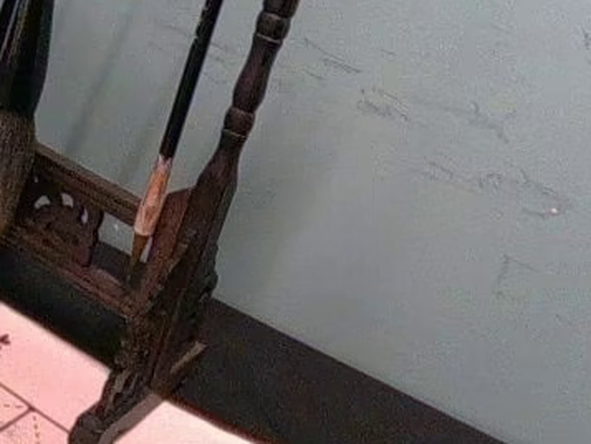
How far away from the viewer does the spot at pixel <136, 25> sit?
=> 42.3 centimetres
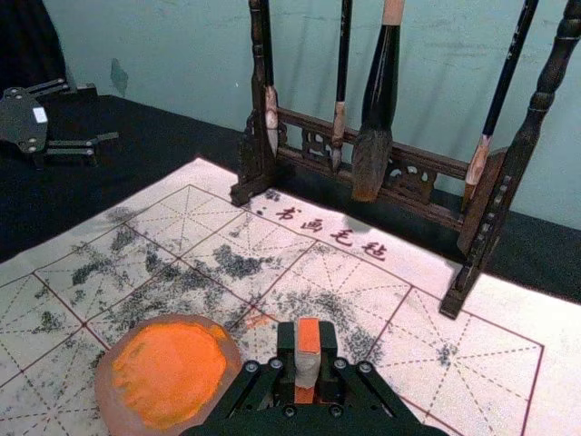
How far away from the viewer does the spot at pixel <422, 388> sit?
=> 24.1 centimetres
